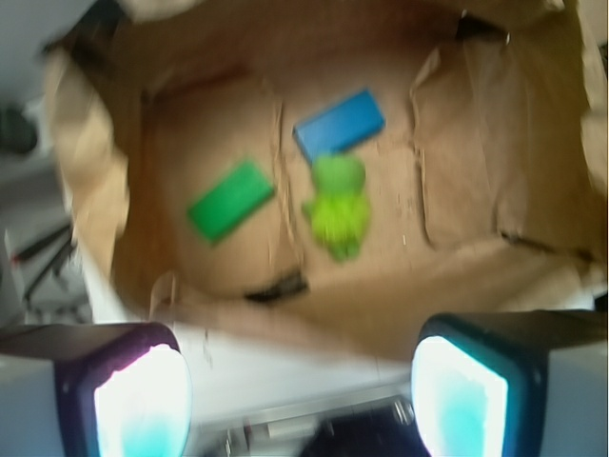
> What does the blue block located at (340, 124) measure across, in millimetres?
approximately 33 millimetres
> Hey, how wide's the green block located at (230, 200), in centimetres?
approximately 3.4 centimetres
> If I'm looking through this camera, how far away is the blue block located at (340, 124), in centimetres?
approximately 23.4 centimetres
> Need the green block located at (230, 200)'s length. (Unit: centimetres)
approximately 6.5 centimetres
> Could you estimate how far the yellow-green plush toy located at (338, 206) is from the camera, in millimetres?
approximately 222 millimetres
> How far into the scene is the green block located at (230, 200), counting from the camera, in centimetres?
approximately 23.6 centimetres
